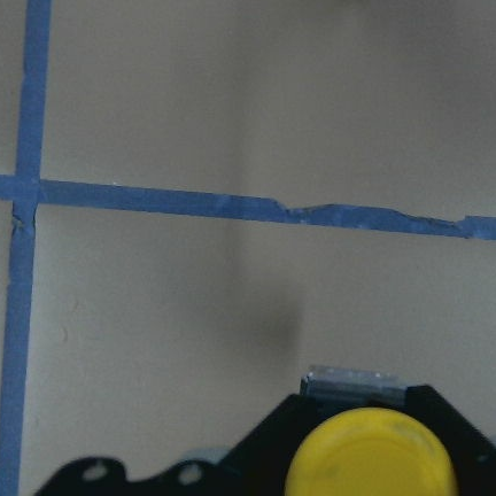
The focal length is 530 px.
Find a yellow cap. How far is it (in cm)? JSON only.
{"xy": [367, 450], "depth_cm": 12.1}
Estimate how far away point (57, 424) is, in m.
0.23
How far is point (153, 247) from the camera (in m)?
0.23
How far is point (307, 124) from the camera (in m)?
0.23
